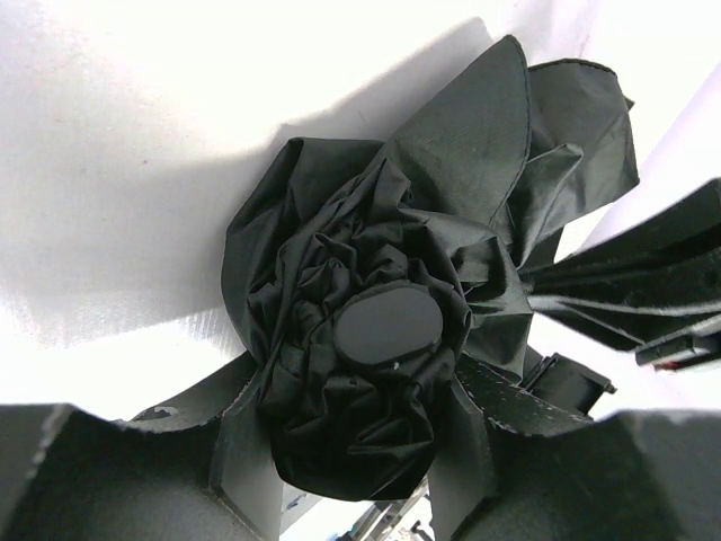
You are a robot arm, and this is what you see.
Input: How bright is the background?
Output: It is very bright, with parts of the white surface washed out.
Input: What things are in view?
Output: Bunched fabric with an end cap, gripper fingers, a pale surface
Input: Which one's nearer, pixel (64, 195) or pixel (470, 150)?
Output: pixel (64, 195)
Input: How far into the scene is pixel (105, 361), counting from the camera?
Output: 11.5 cm
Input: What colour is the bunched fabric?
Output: Black
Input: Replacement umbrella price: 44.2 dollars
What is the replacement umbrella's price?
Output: The replacement umbrella costs 44.2 dollars.
